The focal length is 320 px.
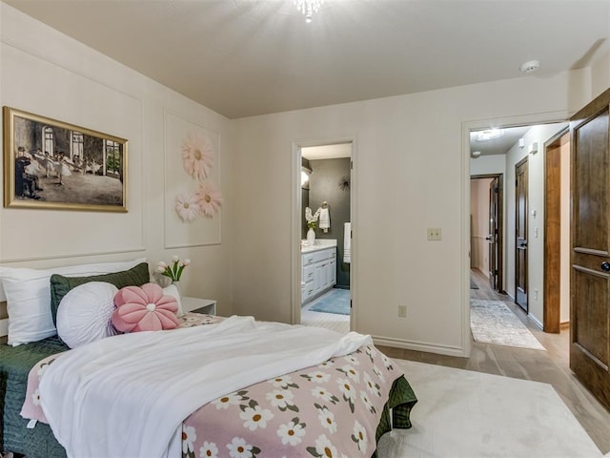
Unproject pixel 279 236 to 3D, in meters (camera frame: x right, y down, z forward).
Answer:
(-0.29, 0.08, 3.67)

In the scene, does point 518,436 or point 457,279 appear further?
point 457,279

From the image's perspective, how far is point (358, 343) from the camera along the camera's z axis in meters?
1.73

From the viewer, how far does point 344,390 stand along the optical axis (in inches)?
53.1

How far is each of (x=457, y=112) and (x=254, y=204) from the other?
235 centimetres

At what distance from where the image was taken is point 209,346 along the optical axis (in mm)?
1660

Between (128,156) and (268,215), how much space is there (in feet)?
5.21

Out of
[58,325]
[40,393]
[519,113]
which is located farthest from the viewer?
[519,113]

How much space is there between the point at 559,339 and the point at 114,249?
441cm

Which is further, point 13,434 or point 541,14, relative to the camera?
point 541,14

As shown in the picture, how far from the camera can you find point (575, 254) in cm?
253

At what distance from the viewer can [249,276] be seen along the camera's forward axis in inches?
151

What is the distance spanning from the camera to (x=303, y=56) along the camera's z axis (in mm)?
2410

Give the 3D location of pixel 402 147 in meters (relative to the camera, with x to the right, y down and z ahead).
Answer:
(0.97, -0.81, 3.14)

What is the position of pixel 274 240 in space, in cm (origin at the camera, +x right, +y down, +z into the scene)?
(-36, 14, 370)

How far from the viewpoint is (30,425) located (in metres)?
1.49

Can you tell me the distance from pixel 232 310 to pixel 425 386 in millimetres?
2351

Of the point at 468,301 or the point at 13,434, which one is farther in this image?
the point at 468,301

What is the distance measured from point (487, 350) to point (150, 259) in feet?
10.8

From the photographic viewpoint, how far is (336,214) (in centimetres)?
607

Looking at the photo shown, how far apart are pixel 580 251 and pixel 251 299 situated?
3.16m

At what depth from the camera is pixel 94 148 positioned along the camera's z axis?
7.66ft

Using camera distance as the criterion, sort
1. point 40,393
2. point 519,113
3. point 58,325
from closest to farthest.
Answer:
point 40,393 → point 58,325 → point 519,113
